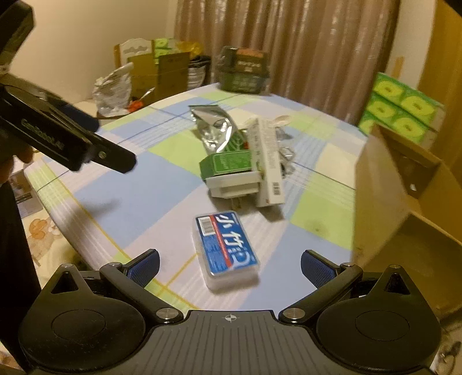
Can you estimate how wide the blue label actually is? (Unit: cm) Around 5 centimeters
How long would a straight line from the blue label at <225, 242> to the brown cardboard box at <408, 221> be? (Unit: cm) Around 19 centimeters
